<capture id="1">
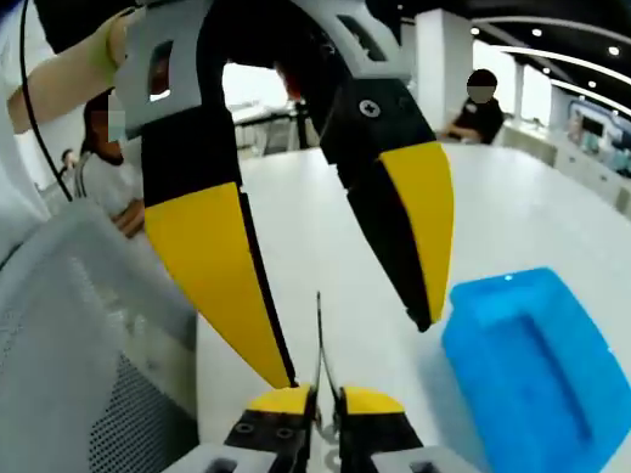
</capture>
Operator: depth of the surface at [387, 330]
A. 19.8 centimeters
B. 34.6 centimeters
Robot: A
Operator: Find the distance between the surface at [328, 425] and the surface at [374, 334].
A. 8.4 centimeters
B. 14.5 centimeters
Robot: A
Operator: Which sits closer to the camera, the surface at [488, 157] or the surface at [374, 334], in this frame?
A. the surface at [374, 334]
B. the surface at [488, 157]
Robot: A
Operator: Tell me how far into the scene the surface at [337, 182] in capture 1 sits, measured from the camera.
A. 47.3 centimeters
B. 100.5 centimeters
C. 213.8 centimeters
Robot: A
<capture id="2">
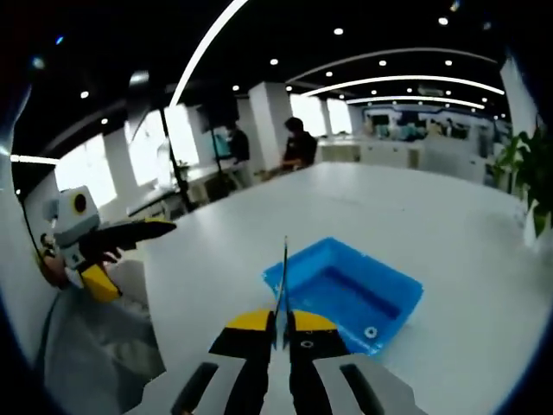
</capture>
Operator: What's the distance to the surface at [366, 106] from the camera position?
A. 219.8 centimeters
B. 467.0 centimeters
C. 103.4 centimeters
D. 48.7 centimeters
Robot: B
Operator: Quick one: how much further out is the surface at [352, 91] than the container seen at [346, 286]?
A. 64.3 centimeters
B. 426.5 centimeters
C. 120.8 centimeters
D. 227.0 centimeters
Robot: B
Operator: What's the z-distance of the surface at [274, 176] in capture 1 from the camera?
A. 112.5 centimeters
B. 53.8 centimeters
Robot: B
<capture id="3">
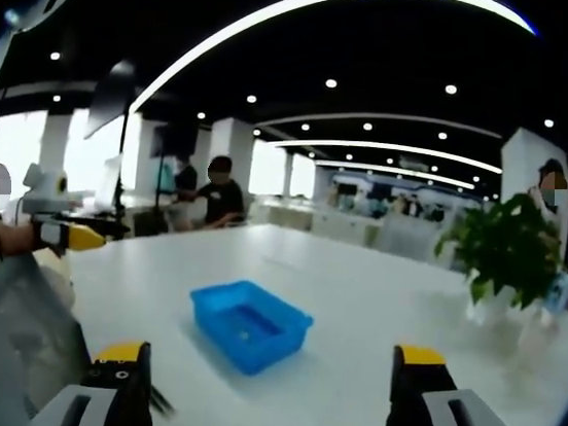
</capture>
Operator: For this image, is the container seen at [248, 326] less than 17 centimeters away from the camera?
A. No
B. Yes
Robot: A
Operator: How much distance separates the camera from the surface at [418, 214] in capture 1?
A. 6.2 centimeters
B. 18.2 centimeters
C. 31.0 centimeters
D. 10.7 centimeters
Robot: A
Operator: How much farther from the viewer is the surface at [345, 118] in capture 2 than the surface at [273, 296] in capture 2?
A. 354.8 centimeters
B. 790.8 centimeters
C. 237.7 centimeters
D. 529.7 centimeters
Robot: D
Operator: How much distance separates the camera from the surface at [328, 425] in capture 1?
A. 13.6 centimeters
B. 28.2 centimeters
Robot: A
